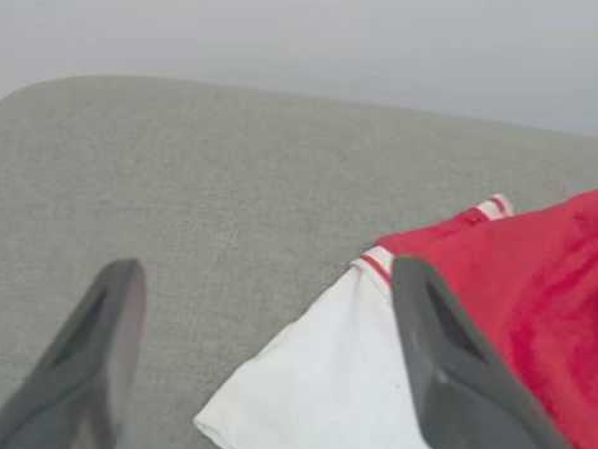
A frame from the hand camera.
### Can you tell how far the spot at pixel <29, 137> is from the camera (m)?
about 0.423 m

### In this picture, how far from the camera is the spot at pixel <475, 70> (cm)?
about 60.9 cm

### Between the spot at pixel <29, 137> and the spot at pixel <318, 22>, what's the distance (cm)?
about 29.3 cm

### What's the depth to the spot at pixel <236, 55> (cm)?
about 61.8 cm

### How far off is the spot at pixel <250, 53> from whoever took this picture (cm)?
about 61.4 cm

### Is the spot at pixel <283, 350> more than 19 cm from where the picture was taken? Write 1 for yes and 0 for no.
1

